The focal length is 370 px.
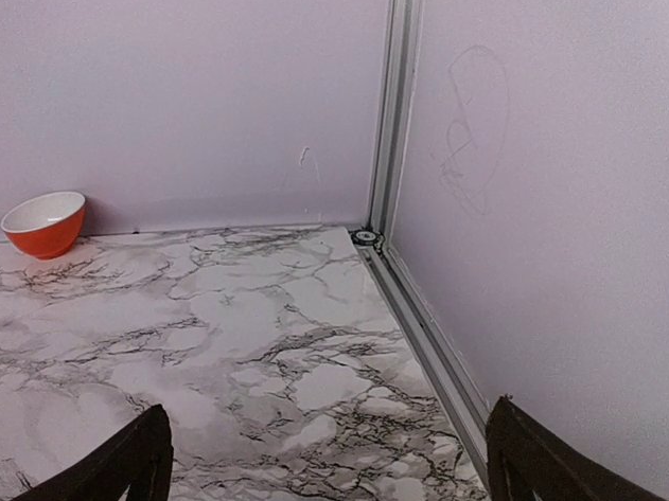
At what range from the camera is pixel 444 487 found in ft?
0.610

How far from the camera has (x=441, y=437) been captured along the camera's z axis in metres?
0.219

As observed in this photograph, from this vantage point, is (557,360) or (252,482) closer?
(252,482)

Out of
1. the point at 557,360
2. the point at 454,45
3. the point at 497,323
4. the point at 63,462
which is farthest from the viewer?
the point at 454,45

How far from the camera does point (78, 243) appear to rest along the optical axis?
0.396m

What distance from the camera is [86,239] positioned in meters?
0.403

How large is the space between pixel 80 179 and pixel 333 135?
0.349m

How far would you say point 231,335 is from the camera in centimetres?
29.4

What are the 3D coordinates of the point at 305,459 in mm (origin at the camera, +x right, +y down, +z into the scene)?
(-17, 130, 202)

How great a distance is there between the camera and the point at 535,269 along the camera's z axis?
24.3 cm

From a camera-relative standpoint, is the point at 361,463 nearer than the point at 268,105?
Yes

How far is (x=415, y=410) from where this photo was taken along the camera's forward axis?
241 mm

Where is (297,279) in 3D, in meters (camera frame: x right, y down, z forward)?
(-0.038, 0.029, 0.373)

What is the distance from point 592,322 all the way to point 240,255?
346 millimetres

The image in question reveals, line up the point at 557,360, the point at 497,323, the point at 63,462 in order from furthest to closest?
the point at 497,323 → the point at 557,360 → the point at 63,462

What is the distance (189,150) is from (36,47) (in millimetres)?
263

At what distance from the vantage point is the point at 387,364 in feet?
0.912

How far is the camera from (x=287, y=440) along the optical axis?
21.3 cm

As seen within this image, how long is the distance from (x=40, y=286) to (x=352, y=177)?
418mm

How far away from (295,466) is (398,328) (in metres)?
0.158

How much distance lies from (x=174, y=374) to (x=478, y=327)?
0.265 meters

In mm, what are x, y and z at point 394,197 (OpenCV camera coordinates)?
(83, -72, 493)

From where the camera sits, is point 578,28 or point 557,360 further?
point 557,360
